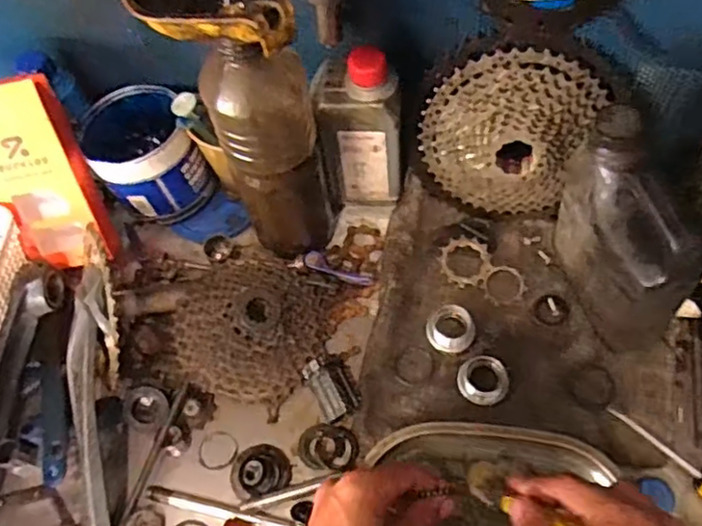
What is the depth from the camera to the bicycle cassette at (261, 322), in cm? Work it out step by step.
Edges: (170, 330), (332, 330)
Real size parallel to the image plane ≈ 14.2 cm
Size in pixels = 332 − 170 = 162 px
Focal length ≈ 650 px
Distance from the camera = focal length × real size / size in pixels = 650 × 14.2 / 162 = 57.0 cm
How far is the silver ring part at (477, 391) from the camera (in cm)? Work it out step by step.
Edges: (456, 380), (509, 380)
Real size parallel to the image plane ≈ 4.6 cm
Size in pixels = 509 − 456 = 53 px
Distance from the camera = focal length × real size / size in pixels = 650 × 4.6 / 53 = 56.4 cm
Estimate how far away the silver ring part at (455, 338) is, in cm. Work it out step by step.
Edges: (425, 328), (476, 328)
Real size parallel to the image plane ≈ 4.5 cm
Size in pixels = 476 − 425 = 51 px
Distance from the camera = focal length × real size / size in pixels = 650 × 4.5 / 51 = 57.4 cm
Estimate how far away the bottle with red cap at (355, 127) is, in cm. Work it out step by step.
Edges: (352, 46), (375, 205)
Real size parallel to the image plane ≈ 14.5 cm
Size in pixels = √((375 − 352)² + (205 − 46)²) = 161 px
Distance from the camera = focal length × real size / size in pixels = 650 × 14.5 / 161 = 58.5 cm
